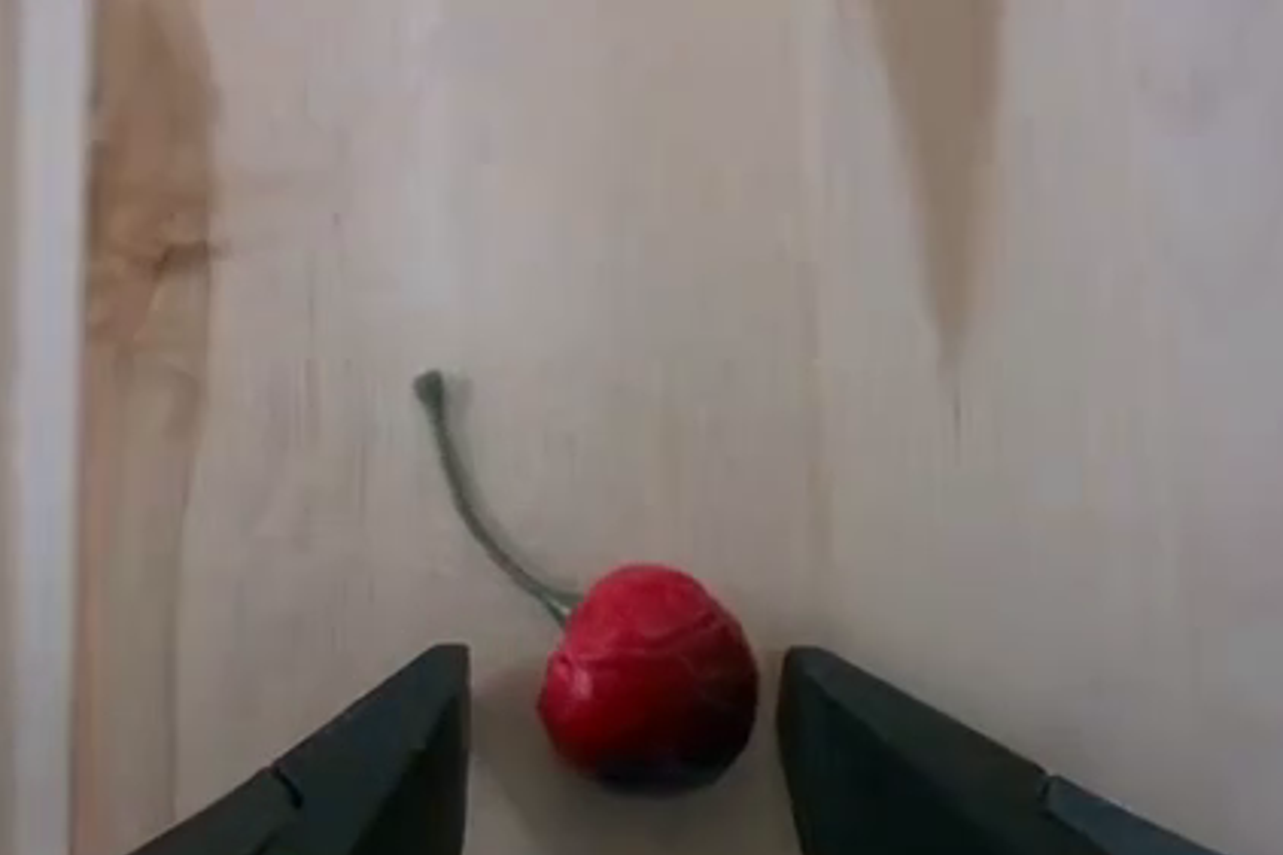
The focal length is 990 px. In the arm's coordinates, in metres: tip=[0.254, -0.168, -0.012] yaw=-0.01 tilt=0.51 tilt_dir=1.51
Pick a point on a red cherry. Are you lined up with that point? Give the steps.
Red cherry: at (646, 670)
Spot straight below the gripper: (646, 699)
Gap right in the image ~ -0.001 m
Gap up in the image ~ 0.003 m
Image right, in the arm's axes = (cos(yaw), sin(yaw)) = (cos(-0.01), sin(-0.01)) = (1.000, -0.010)
Image up, in the arm's axes = (-sin(yaw), cos(yaw)) = (0.010, 1.000)
Move = gap right * image right + gap up * image up = -0.001 * (1.000, -0.010) + 0.003 * (0.010, 1.000) = (-0.001, 0.003) m
Target = tip + move = (0.254, -0.168) + (-0.001, 0.003) = (0.253, -0.165) m
Length of the move = sqrt((-0.001)**2 + 0.003**2) = 0.003 m
Lined up (within 0.02 m)? 0.003 < 0.02, so yes
